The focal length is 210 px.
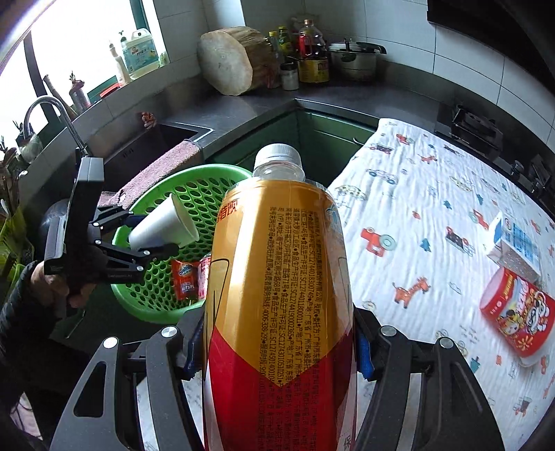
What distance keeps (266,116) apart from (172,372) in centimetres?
63.2

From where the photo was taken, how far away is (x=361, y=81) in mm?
675

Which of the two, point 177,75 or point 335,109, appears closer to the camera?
point 335,109

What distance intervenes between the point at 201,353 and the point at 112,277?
161 millimetres

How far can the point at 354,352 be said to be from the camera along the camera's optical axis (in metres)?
0.07

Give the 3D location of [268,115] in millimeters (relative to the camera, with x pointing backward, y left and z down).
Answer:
(-550, 25, -351)

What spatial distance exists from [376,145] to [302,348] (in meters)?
0.40

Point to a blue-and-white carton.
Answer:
(517,246)

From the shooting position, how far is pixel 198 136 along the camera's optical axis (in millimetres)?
492

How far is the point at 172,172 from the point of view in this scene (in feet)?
1.37

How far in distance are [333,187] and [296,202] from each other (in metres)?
0.23

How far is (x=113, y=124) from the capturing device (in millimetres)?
567

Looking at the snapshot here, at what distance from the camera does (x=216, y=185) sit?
36.4 cm

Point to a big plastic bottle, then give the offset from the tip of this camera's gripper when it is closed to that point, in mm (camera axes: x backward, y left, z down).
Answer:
(281, 277), offset (58, 0, -23)

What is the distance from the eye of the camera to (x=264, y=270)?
0.237 feet

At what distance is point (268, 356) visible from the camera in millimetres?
60

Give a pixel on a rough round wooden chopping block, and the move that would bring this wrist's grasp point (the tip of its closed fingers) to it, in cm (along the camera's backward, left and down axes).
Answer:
(228, 60), offset (-41.9, 17.1, -65.5)

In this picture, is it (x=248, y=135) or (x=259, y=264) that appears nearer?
(x=259, y=264)

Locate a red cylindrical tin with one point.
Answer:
(517, 312)

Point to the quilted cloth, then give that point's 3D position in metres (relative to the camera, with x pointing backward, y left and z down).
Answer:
(433, 222), at (-0.234, -0.214, -0.019)

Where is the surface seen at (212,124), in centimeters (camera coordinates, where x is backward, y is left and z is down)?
(-53.8, 18.7, -32.5)
